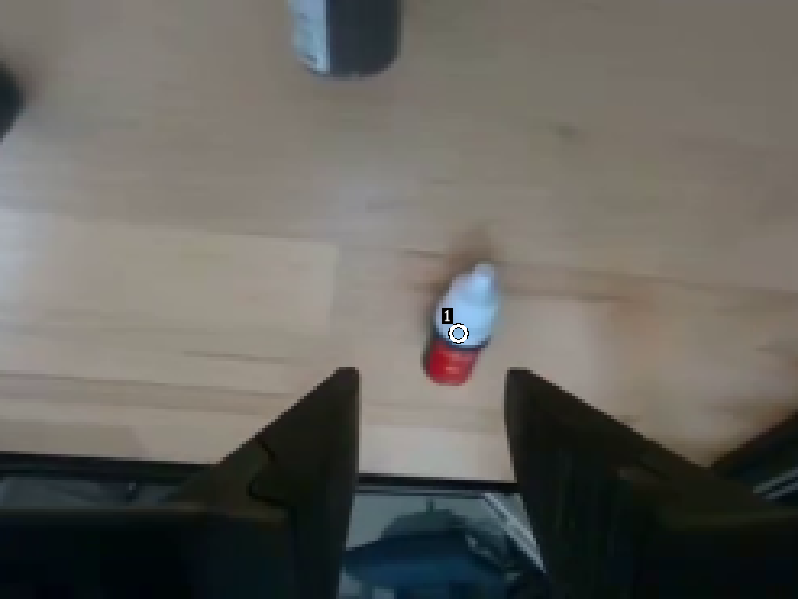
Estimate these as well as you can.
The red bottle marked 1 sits 5.1 cm from the gripper's fingertips.
